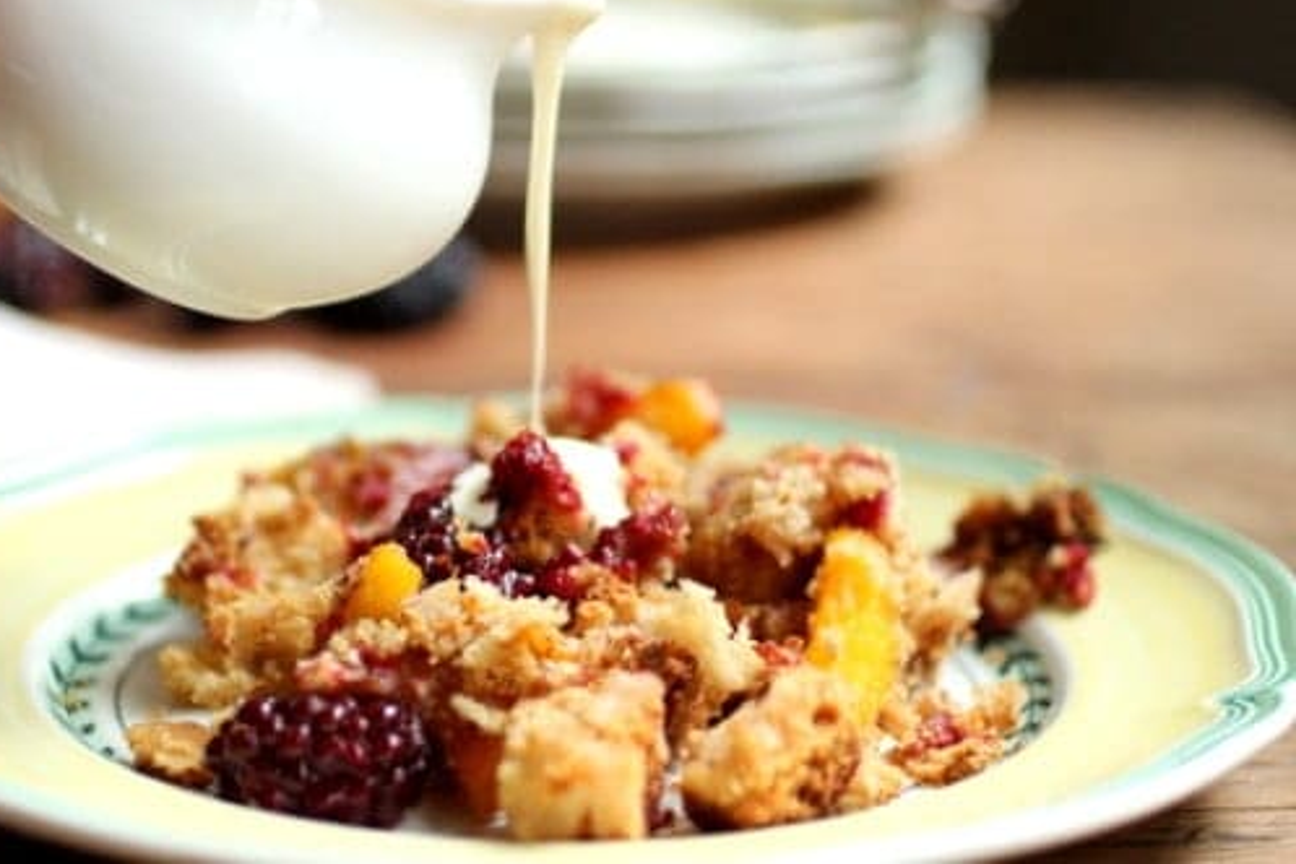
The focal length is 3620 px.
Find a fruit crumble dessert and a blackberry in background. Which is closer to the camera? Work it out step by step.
Fruit crumble dessert: pixel (589, 623), depth ≈ 43.2 cm
Blackberry in background: pixel (409, 295), depth ≈ 66.6 cm
Compare the depths: 43.2 < 66.6
Answer: fruit crumble dessert
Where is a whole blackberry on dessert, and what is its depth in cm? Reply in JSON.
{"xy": [324, 756], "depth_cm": 40.5}
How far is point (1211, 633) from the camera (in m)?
0.464
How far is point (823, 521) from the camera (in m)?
0.466
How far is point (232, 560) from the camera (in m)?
0.476
